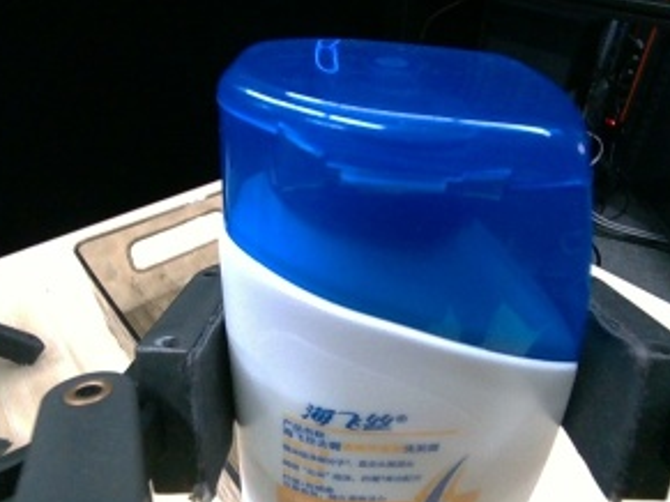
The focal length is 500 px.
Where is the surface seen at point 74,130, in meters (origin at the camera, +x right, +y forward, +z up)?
(-0.417, 0.808, 0.194)

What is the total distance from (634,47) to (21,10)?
5.249 feet

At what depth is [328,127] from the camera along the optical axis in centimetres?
5.6

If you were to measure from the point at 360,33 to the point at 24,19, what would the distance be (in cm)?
68.1

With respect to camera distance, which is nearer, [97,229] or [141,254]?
[141,254]

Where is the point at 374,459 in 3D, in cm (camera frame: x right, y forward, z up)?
(0.6, 7.2, -3.0)

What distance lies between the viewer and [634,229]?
5.502 feet

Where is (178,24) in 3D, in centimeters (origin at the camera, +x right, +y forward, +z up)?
(-26.3, 84.6, 38.1)

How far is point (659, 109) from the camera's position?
1.509 metres

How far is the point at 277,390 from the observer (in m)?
0.072

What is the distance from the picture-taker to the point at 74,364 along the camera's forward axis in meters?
0.366

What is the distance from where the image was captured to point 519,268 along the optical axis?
0.063 metres

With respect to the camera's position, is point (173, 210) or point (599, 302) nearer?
point (599, 302)

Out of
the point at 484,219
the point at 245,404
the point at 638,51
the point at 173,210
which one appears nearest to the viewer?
the point at 484,219

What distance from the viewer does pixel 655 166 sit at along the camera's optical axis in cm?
153.0

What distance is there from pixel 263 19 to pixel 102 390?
3.292ft

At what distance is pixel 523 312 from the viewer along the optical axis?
0.066 metres

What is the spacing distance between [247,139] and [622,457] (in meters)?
0.069

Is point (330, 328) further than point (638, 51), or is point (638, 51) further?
point (638, 51)

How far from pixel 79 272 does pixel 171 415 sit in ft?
1.414

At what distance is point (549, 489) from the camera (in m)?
0.292

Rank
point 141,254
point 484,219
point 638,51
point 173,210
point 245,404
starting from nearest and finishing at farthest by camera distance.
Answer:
point 484,219 → point 245,404 → point 173,210 → point 141,254 → point 638,51

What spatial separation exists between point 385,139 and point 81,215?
3.091ft
